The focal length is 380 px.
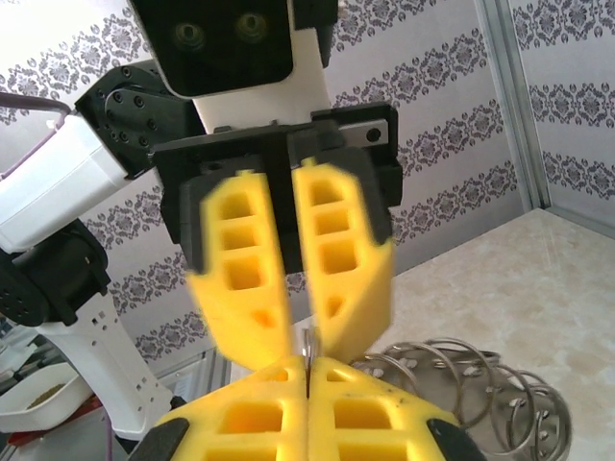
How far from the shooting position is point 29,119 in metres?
0.641

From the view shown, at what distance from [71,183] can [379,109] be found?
9.64 inches

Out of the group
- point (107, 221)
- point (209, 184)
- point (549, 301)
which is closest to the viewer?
point (209, 184)

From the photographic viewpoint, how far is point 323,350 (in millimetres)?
95

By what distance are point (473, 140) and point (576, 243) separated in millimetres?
268

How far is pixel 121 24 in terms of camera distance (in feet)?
1.996

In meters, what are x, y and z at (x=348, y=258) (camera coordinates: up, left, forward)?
(-0.007, -0.012, 0.113)

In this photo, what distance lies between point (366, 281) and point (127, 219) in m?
0.724

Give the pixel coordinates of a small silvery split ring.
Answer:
[306,344]

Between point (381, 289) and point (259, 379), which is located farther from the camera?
point (381, 289)

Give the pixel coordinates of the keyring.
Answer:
(471, 384)

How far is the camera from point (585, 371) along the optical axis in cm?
44.5

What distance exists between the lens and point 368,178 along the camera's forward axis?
0.407 feet

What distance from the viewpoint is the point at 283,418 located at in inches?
2.56

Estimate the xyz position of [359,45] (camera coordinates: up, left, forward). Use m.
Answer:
(0.336, -0.093, 0.669)

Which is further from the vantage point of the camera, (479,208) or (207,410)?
(479,208)

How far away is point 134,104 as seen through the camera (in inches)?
8.83

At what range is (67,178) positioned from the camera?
0.924ft

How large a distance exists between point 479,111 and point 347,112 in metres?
0.692
